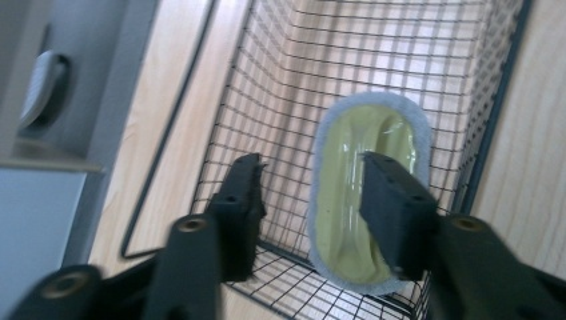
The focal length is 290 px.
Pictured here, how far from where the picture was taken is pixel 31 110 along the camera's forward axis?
4.385 ft

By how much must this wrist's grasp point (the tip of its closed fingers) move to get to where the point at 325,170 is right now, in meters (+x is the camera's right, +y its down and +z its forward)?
(0.019, -0.001, 0.082)

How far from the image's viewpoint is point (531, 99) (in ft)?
0.598

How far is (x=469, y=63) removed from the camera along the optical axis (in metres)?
0.201

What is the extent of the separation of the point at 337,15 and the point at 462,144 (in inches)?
5.74

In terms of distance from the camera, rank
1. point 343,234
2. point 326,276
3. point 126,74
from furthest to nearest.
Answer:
point 126,74 > point 326,276 > point 343,234

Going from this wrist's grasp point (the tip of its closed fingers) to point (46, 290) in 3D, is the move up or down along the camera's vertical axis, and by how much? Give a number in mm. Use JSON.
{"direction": "down", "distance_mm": 17}

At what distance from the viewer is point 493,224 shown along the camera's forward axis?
0.184m

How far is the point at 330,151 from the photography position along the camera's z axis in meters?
0.194

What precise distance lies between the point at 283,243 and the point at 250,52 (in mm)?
179

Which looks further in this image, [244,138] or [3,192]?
[3,192]

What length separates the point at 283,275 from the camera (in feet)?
0.780

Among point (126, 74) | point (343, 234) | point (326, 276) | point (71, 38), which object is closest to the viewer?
point (343, 234)

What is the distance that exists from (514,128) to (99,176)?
4.757 feet

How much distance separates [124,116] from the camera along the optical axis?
1.227 metres

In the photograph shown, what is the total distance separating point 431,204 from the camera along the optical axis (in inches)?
2.93

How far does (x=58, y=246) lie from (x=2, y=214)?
0.818ft

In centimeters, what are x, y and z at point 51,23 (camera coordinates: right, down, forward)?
(-125.8, -74.4, 156.0)

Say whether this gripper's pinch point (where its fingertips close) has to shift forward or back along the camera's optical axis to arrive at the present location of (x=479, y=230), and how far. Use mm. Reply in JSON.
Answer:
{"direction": "back", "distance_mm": 45}

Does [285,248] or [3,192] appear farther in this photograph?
[3,192]

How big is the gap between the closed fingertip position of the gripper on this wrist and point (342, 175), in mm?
69

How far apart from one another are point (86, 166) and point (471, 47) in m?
1.429

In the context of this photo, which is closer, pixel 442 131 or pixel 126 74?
pixel 442 131

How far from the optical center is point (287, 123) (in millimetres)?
254

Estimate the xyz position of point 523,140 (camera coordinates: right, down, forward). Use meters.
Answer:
(0.152, -0.012, 0.181)

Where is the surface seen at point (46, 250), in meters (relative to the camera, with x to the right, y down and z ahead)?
(-0.951, 0.360, 1.151)

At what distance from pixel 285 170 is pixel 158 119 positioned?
16.7 cm
